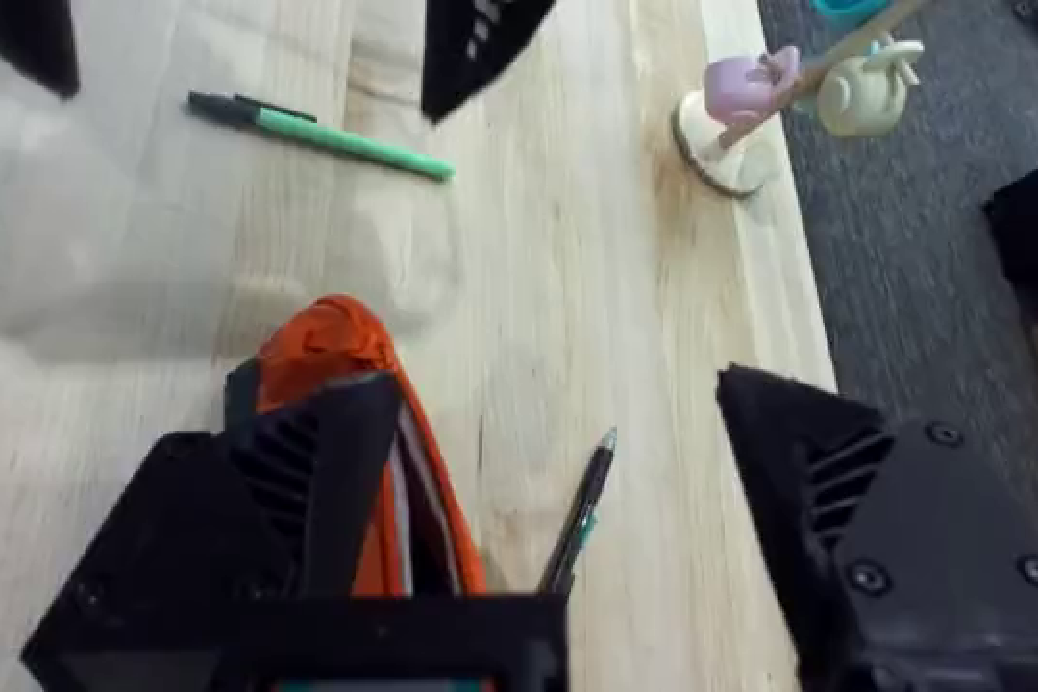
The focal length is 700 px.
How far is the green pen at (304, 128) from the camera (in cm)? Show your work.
True span ≈ 14.2 cm
Endpoints: (190, 99), (450, 166)
Span in pixels = √((450 − 190)² + (166 − 99)²) = 268 px
Distance from the camera = focal length × true span ÷ span in pixels = 700 × 14.2 ÷ 268 = 37.1 cm
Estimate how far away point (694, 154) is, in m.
0.567
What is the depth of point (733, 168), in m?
0.587
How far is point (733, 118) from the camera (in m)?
0.535
